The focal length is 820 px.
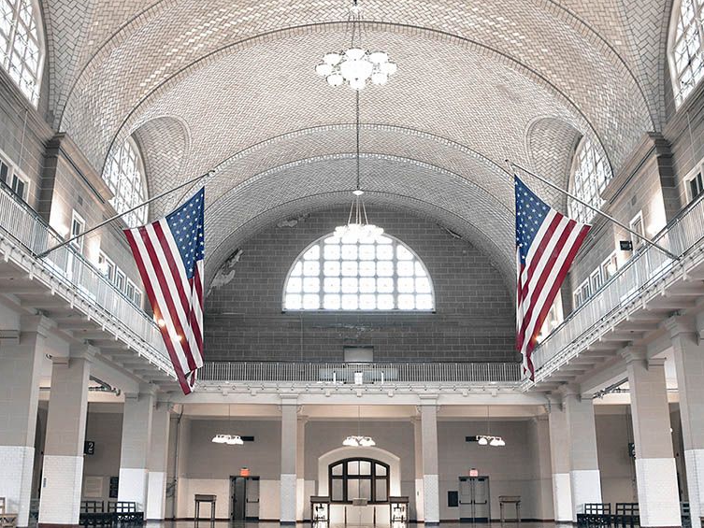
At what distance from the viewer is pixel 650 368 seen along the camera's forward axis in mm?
21450

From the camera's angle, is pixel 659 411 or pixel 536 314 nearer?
pixel 536 314

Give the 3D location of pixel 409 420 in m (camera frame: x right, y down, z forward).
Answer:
(2.66, 7.32, 38.12)

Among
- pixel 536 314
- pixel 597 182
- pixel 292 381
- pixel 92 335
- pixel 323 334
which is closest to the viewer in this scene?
pixel 536 314

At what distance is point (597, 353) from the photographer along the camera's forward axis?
76.0ft

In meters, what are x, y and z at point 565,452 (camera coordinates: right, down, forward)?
(7.93, 7.03, 30.38)

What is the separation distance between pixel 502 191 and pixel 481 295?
843cm

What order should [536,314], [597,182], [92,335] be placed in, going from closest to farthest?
[536,314], [92,335], [597,182]

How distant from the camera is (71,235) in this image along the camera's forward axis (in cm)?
2096

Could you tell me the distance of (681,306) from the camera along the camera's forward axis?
1782cm

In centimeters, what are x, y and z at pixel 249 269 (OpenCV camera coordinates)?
(-476, 26, 3785)

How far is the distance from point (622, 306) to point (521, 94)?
8732mm

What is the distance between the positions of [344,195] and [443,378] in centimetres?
952

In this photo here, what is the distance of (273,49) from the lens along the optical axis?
2506cm

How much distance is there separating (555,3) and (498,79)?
5.30 metres

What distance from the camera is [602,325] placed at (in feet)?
68.3

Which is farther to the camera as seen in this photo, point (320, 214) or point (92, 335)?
point (320, 214)

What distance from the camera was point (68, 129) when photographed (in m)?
20.5

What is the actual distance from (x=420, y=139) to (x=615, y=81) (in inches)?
412

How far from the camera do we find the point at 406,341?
37285 mm

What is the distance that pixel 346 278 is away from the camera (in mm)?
38131

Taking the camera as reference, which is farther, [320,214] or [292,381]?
[320,214]

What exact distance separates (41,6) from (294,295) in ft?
67.5
